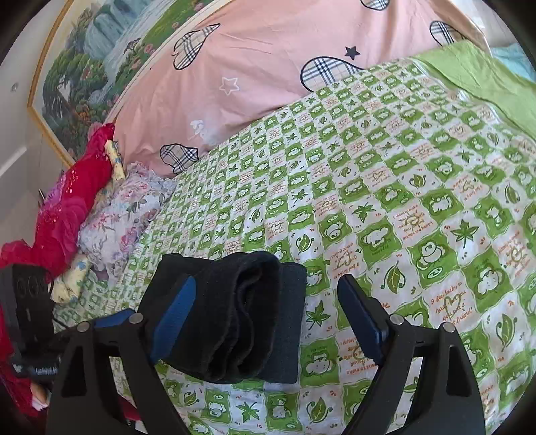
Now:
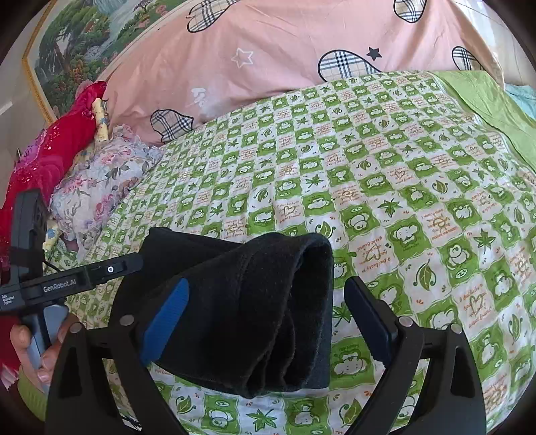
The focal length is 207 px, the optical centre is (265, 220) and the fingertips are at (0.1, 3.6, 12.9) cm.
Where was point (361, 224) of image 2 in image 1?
[335, 232]
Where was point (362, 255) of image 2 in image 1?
[334, 262]
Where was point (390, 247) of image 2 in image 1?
[360, 252]
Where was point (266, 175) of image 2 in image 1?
[260, 196]
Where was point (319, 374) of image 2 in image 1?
[282, 370]
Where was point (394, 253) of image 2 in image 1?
[363, 258]
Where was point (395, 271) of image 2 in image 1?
[364, 275]
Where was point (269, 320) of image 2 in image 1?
[222, 320]
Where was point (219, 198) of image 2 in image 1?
[222, 222]
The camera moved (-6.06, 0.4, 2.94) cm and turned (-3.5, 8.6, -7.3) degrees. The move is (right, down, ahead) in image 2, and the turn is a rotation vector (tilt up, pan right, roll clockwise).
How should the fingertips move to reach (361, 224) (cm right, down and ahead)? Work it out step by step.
Same point in image 1: (335, 232)
Lens distortion: too large to triangulate
Depth by eye ≈ 20.9 cm
Right of the camera ≈ 10.5 cm
Down from the camera ≈ 0.4 cm
Offset = (right, down, depth) - fingertips = (10.5, 0.4, 20.9) - (0.1, 3.6, 12.9) = (10.4, -3.2, 8.0) cm
Between the fingers? no
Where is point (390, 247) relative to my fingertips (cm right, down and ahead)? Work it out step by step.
Same point in image 1: (360, 252)
Lens distortion: too large to triangulate
Depth by eye ≈ 17.5 cm
Right of the camera ≈ 12.3 cm
Down from the camera ≈ 2.6 cm
Offset = (right, down, depth) - fingertips = (12.3, 2.6, 17.5) - (0.1, 3.6, 12.9) = (12.2, -1.0, 4.6) cm
Between the fingers? no
